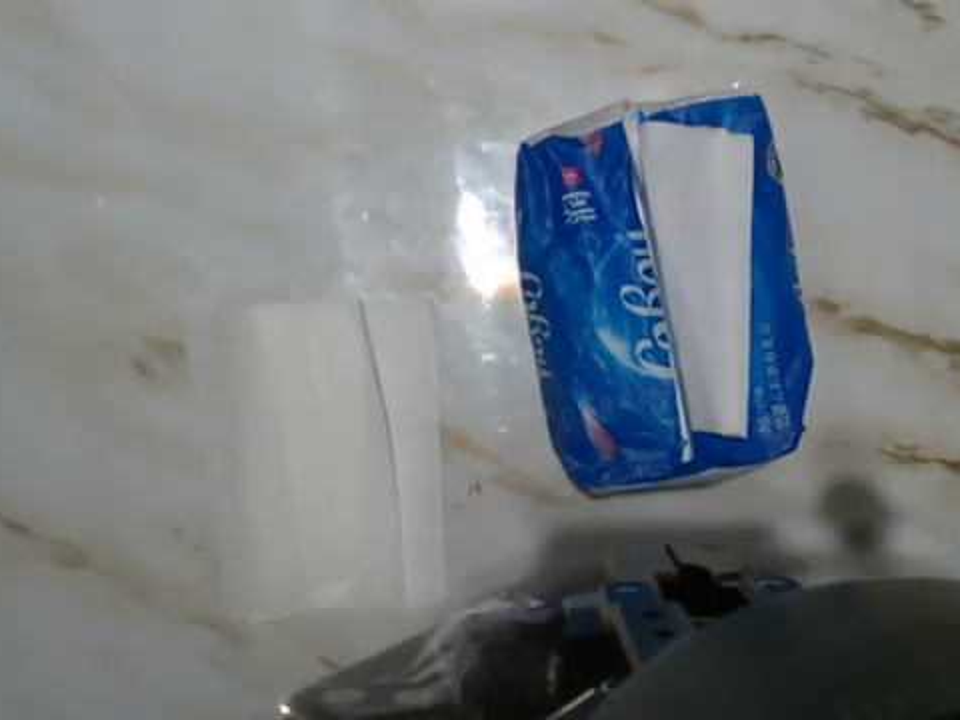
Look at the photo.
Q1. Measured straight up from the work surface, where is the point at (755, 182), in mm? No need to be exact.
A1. 38 mm

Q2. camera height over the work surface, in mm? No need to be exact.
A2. 390 mm

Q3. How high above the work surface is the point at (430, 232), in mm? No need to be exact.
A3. 0 mm

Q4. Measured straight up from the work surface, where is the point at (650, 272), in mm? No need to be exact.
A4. 40 mm

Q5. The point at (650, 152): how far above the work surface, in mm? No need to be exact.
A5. 46 mm

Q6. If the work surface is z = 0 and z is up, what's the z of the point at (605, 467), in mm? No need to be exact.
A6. 37 mm

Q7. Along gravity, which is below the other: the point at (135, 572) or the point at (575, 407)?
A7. The point at (135, 572)

